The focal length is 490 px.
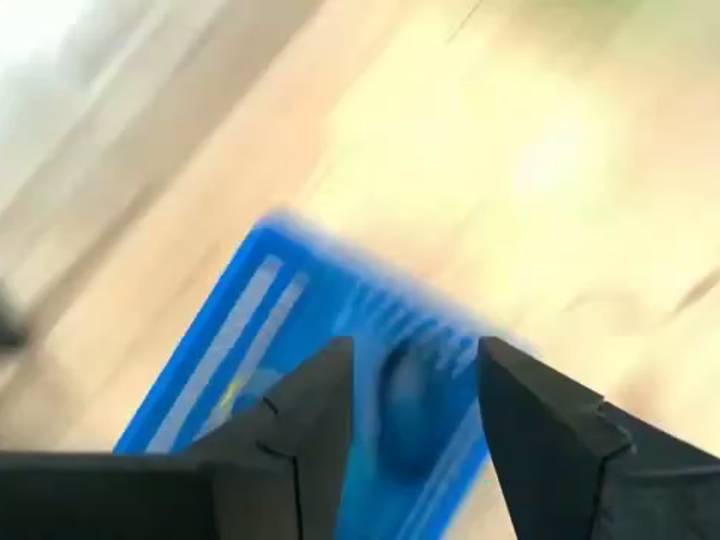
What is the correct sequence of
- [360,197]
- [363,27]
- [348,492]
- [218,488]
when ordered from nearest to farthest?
[218,488], [348,492], [360,197], [363,27]

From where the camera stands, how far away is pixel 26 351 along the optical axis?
0.859ft

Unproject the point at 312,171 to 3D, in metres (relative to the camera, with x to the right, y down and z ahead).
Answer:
(-0.024, -0.051, 0.252)

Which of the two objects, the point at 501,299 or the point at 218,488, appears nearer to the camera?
the point at 218,488

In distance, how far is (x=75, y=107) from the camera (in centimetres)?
29.5

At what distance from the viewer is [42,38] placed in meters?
0.314

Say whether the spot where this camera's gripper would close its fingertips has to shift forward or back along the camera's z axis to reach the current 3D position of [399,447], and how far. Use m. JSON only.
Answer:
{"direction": "forward", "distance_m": 0.097}

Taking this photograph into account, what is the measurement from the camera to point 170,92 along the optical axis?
0.283m

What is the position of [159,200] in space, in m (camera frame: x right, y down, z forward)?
(-0.109, -0.038, 0.267)

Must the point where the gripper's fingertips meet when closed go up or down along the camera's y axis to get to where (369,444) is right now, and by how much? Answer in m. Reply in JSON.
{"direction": "down", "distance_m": 0.056}

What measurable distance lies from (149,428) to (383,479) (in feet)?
0.317

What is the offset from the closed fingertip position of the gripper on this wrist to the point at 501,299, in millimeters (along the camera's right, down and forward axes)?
(52, -7, 108)

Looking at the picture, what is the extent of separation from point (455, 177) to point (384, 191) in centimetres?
3.5

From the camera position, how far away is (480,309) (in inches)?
8.57

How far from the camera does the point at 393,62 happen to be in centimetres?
25.7

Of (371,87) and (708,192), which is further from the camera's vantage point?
(371,87)

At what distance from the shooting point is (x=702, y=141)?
0.214m

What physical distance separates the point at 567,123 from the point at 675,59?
5.9cm

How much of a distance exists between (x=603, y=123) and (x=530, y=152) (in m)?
0.036

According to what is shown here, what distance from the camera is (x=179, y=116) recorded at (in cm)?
27.7

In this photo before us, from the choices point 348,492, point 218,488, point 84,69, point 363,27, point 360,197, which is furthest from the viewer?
point 84,69

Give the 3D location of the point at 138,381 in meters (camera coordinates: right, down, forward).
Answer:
(-0.111, 0.056, 0.244)

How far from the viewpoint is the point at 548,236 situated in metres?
0.219

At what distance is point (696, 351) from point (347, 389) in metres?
0.179

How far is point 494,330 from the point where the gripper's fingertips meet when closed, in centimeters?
11.6

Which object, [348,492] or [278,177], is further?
[278,177]

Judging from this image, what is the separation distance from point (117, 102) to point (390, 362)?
8.77 inches
